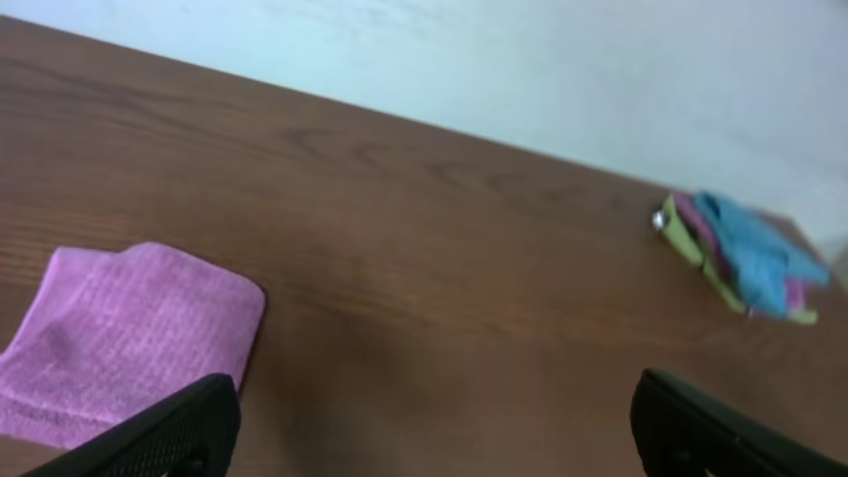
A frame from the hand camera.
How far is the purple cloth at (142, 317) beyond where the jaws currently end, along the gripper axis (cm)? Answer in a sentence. In the pointing direction, the distance still to close between the jaws and the purple cloth at (142, 317) is 20 cm.
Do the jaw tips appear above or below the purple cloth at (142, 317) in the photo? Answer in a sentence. In the photo, the jaw tips are below the purple cloth at (142, 317).
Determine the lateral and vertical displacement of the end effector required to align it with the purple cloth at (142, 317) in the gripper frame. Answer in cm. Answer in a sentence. In the end effector's frame, pointing the fingers straight at the purple cloth at (142, 317) calls for a shift of 22 cm left and 13 cm down.
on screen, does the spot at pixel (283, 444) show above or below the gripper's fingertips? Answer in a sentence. The spot at pixel (283, 444) appears below the gripper's fingertips in the photo.
